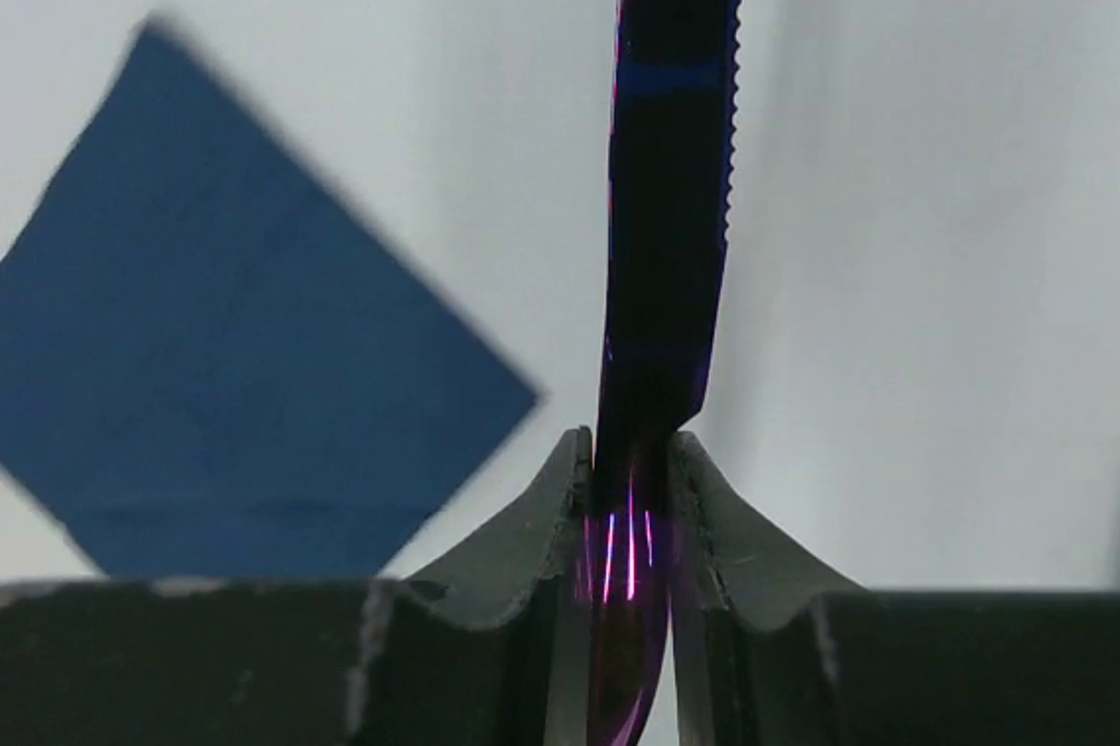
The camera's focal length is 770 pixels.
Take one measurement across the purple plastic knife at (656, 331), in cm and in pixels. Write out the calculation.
Physical span ≈ 1.9 cm
Edges: (605, 328), (713, 335)
Apparent span = √((713 - 605)² + (335 - 328)²) = 108 px
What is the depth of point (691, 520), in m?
0.100
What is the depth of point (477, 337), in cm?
27.9
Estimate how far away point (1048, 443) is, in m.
0.249
